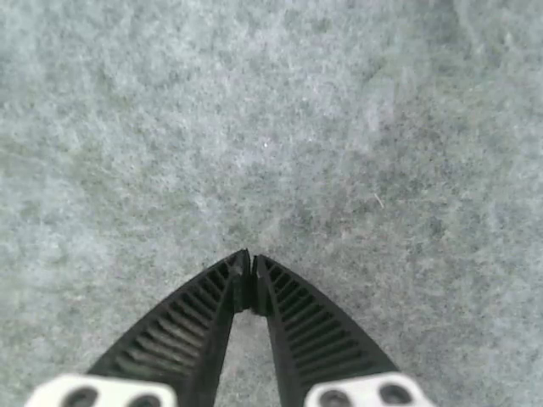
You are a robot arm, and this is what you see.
(1) In this picture, how far from the camera is the surface at (108, 393)? (in centimetres) Roughly is fine.
Solution: 7 centimeters
(2) Would the surface at (105, 159) be more than 30 centimeters from the camera in this shot?
Solution: nope
(3) I need to know which of the surface at (326, 366) and the surface at (194, 246) is farther from the camera.
Solution: the surface at (194, 246)
(4) The surface at (445, 232) — depth? (in centimetres) Roughly is fine.
Solution: 13 centimeters
